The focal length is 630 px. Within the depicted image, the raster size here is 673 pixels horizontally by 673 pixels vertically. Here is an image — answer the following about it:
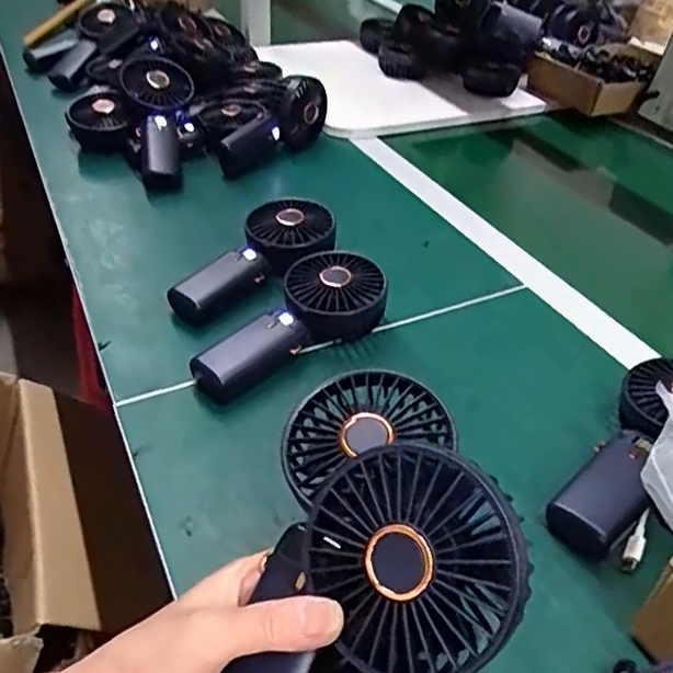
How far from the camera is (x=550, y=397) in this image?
50.3 cm

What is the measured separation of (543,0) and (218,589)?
1.45 m

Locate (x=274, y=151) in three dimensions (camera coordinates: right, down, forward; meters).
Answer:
(-0.084, -0.250, 0.860)

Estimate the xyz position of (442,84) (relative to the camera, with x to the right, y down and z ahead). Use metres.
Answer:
(0.177, -0.421, 1.062)

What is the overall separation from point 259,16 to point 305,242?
743 millimetres

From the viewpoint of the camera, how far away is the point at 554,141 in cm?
103.2

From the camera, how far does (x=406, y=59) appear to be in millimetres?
1082

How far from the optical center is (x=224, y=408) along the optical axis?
19.54 inches

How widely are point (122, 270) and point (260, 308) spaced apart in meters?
0.18

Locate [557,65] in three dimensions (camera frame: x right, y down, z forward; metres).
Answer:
(0.358, -0.440, 1.029)

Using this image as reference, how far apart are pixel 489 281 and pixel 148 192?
0.44 metres

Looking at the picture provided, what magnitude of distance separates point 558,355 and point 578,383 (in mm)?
33

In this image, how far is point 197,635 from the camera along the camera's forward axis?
9.92 inches

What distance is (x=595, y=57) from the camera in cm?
104.3

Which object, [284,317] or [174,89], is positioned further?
[174,89]

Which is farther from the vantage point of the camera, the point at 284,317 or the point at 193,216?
the point at 193,216

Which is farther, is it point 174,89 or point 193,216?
point 174,89

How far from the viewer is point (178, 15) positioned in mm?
1020

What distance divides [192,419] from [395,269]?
0.944 ft

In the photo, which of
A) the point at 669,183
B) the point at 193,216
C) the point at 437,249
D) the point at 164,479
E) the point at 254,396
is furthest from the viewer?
the point at 669,183

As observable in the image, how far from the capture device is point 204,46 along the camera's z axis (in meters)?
0.97

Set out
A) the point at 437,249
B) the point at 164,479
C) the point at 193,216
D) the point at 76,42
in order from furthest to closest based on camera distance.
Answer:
the point at 76,42 → the point at 193,216 → the point at 437,249 → the point at 164,479

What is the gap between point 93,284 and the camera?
25.87 inches
